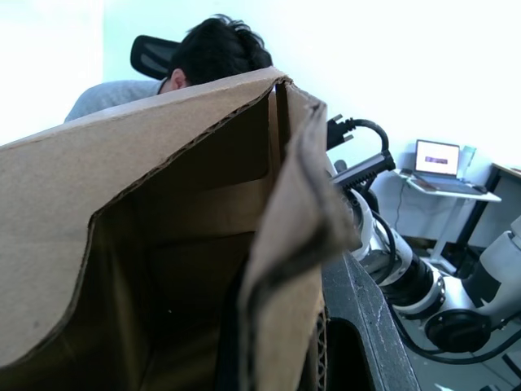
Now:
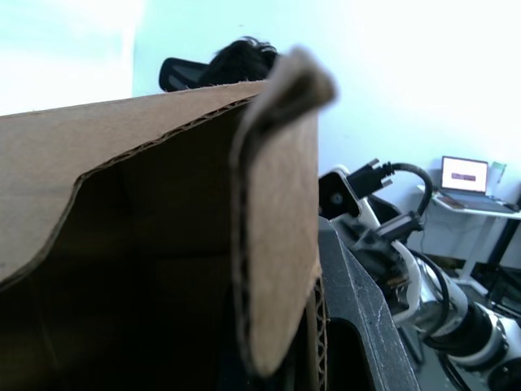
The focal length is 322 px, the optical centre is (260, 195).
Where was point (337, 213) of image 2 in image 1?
hidden
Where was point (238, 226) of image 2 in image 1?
on the gripper
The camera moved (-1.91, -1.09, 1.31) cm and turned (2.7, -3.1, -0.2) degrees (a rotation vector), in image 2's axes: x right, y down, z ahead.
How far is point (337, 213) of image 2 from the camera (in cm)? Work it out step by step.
In image 1: hidden, so can't triangulate
Depth by eye ≈ 24.3 cm
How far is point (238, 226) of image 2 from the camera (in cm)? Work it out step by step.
In image 1: it moves with the camera, so can't triangulate
Depth by eye ≈ 5.2 cm
